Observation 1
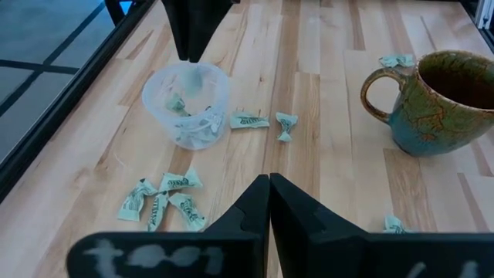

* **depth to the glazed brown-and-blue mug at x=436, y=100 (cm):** 26
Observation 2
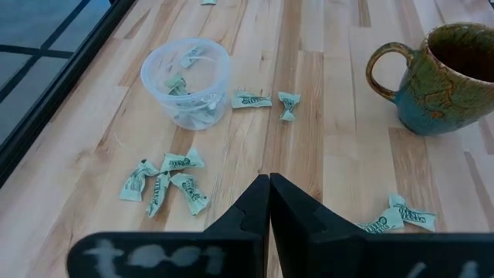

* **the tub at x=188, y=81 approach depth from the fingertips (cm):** 28
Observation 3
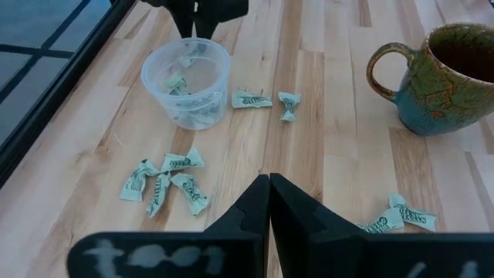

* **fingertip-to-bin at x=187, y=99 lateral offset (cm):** 8 left
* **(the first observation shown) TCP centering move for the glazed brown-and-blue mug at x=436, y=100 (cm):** 18 right, 1 up
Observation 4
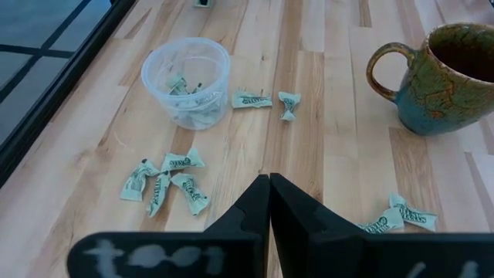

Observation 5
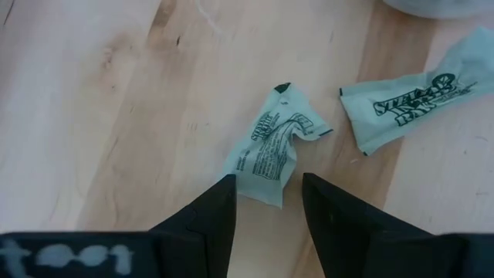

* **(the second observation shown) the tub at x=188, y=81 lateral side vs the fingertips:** left
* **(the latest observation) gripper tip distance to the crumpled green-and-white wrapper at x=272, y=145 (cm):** 2
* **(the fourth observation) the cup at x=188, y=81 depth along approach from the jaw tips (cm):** 28
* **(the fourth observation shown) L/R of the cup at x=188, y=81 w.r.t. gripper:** left
